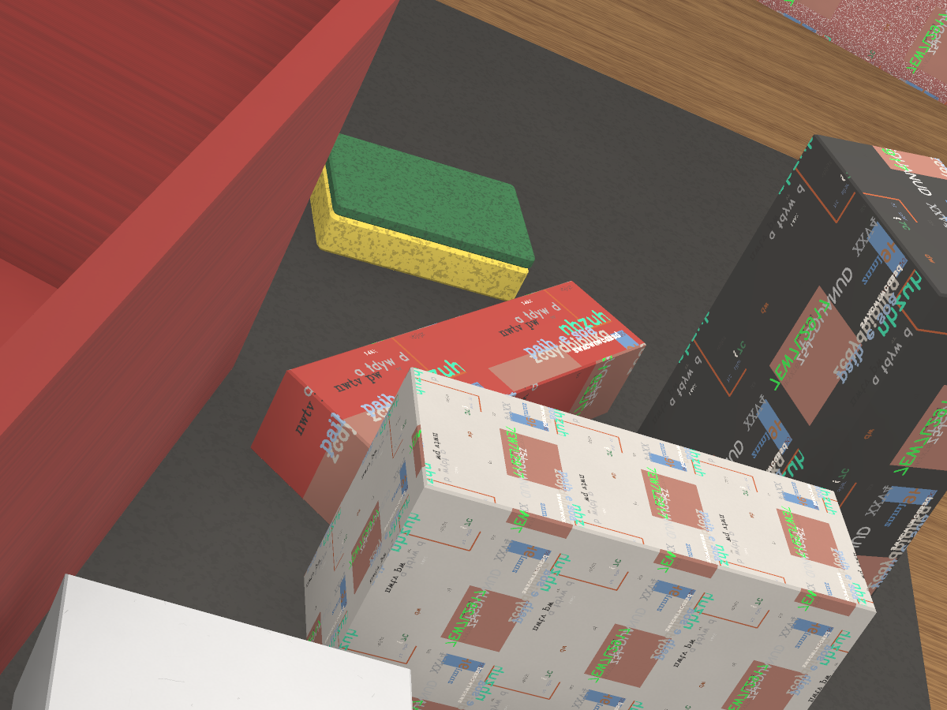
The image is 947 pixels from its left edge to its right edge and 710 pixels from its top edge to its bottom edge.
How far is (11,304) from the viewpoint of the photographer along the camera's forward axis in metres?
0.789

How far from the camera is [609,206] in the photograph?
1.060 m

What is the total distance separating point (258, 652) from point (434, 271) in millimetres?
332

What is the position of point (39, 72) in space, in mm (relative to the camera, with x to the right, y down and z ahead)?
(-156, -101, 768)

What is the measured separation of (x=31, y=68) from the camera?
0.768m

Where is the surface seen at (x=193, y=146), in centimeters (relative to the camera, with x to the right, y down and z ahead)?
(-10.0, -7.5, 76.6)

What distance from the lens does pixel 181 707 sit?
0.592m

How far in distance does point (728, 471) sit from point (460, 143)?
14.48 inches

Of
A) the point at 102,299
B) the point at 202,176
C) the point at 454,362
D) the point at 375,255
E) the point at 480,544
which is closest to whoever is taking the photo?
the point at 102,299

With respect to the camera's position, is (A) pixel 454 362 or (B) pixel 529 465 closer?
(B) pixel 529 465

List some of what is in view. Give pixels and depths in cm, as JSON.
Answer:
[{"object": "box", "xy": [832, 345], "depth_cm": 76.2}]

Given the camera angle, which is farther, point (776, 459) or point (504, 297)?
point (504, 297)

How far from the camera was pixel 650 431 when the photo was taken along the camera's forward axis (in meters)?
0.851

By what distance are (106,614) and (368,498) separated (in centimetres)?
11.4

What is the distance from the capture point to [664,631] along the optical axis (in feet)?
2.255

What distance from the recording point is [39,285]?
0.805 metres

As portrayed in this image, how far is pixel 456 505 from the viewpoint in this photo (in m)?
0.648

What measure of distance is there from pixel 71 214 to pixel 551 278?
10.33 inches
